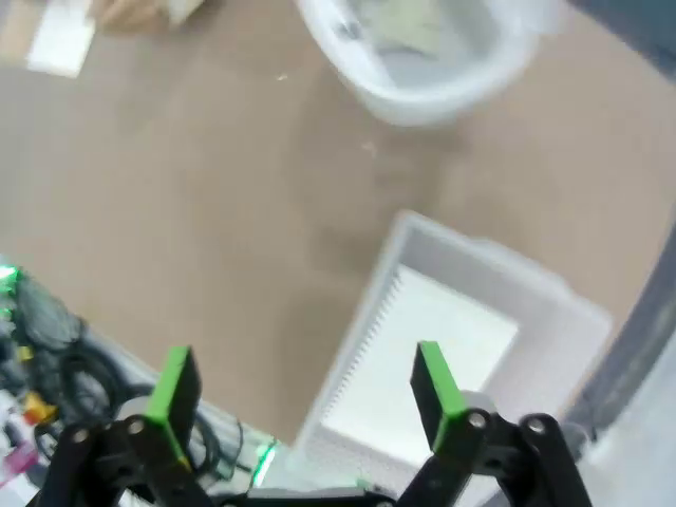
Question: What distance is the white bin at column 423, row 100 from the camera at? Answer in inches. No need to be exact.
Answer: 8 inches

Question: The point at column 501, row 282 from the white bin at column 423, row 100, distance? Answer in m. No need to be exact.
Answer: 0.22 metres

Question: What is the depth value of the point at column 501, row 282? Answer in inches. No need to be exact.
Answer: 14 inches

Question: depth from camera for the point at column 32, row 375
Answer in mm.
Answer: 658 millimetres

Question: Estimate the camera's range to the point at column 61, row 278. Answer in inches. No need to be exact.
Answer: 17 inches

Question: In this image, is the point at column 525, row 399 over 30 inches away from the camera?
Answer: no

